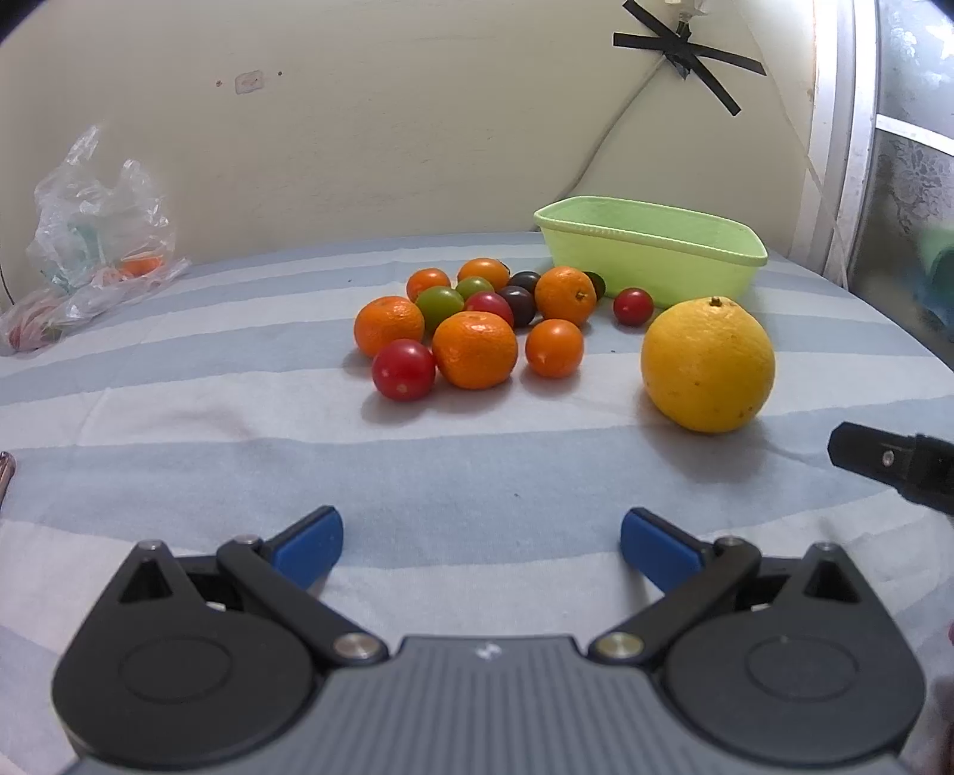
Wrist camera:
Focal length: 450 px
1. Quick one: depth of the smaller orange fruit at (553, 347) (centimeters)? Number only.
21.5
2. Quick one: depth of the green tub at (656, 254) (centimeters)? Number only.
26.3
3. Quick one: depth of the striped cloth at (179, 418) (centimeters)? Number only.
20.0
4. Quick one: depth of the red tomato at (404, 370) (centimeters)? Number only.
19.8
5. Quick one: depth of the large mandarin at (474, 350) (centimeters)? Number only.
20.4
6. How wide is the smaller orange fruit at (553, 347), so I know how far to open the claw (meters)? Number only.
0.030
